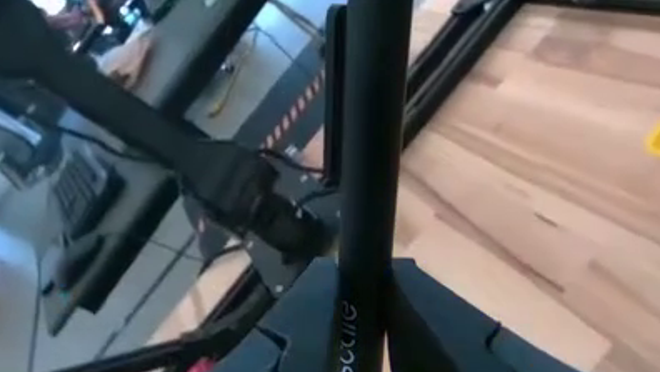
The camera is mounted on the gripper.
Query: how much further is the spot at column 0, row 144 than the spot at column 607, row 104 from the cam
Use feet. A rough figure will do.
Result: 13
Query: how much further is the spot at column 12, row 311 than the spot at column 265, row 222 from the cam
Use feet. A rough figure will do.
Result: 13
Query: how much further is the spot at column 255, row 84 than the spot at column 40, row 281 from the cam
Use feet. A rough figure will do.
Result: 8
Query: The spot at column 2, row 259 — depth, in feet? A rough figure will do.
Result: 17
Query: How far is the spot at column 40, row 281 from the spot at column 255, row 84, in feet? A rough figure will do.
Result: 8
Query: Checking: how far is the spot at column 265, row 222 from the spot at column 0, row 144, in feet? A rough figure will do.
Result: 15
